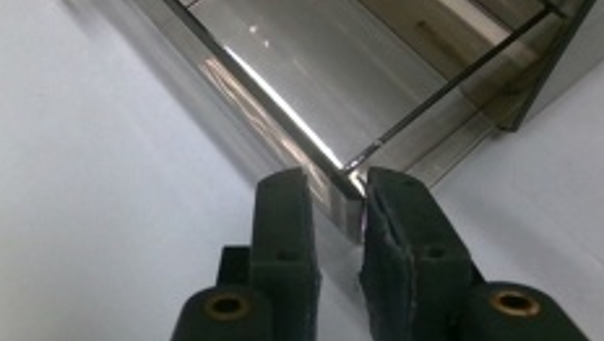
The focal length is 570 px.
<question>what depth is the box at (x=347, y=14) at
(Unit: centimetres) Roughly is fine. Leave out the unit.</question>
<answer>15</answer>
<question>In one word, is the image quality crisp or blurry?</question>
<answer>Blurry</answer>
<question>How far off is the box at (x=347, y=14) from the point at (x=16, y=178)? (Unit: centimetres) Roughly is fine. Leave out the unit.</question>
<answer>9</answer>
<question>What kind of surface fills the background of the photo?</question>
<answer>A plain, pale white surface</answer>
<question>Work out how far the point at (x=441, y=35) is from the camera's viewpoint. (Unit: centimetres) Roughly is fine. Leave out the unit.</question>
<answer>14</answer>
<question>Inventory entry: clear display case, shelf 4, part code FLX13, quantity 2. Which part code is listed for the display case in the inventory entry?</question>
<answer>The part code listed is FLX13.</answer>
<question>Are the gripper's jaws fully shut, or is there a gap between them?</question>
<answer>The gripper is slightly open, with a narrow gap between its jaws.</answer>
